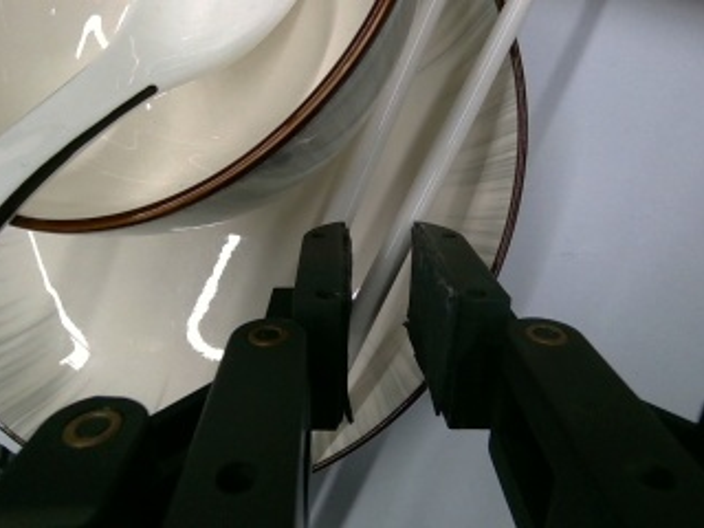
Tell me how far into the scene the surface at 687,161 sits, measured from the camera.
~12.8 cm
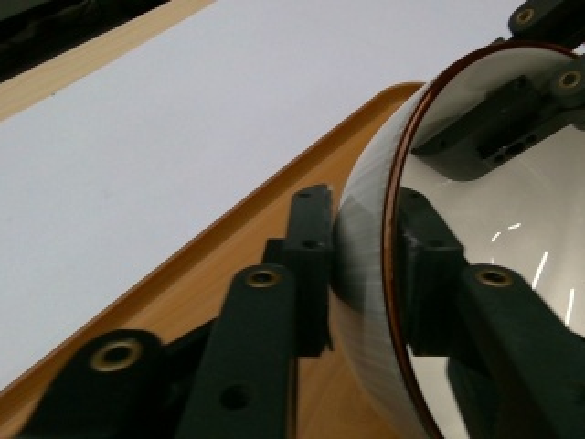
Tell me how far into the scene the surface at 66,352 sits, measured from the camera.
~20.0 cm
